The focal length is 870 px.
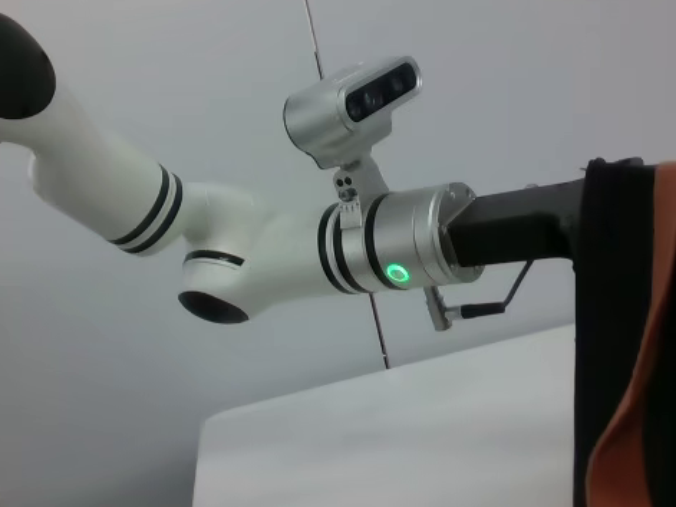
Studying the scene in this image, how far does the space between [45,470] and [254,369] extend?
22.8cm

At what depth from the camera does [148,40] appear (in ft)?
2.675

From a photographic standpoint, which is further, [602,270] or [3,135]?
[3,135]

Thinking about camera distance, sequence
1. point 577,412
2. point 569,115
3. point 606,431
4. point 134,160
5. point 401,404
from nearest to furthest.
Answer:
1. point 606,431
2. point 577,412
3. point 134,160
4. point 401,404
5. point 569,115

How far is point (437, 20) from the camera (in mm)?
843

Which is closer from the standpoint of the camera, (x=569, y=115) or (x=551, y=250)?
(x=551, y=250)

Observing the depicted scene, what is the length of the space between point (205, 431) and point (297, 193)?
0.244 meters

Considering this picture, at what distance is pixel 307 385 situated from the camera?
0.879 m

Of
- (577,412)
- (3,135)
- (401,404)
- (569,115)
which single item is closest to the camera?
(577,412)

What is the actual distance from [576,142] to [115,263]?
470 millimetres

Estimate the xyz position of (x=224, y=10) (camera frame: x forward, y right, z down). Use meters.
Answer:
(0.819, -0.108, -0.231)

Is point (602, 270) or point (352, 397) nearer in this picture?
point (602, 270)

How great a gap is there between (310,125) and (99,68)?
1.243 ft

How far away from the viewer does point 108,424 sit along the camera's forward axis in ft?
2.823

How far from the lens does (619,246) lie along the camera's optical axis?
0.370 metres

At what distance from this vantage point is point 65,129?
1.631 feet

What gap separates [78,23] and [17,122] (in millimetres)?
369

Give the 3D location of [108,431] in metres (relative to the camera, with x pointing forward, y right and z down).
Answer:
(0.862, -0.227, 0.176)

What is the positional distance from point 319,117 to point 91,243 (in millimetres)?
402

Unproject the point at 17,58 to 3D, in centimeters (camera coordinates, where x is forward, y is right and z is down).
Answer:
(46.5, -17.3, -10.6)

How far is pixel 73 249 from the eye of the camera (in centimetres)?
83.4

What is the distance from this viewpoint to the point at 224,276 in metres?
0.598

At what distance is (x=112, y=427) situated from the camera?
86.1cm
